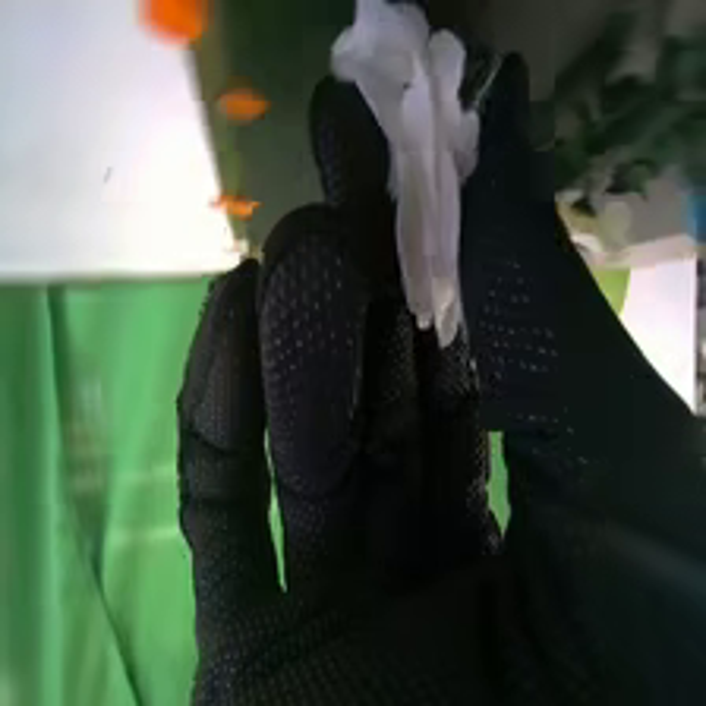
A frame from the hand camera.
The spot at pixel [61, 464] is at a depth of 107.1 cm.
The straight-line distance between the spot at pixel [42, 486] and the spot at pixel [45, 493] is 1.4 cm.
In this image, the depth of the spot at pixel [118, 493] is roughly 112.7 cm.
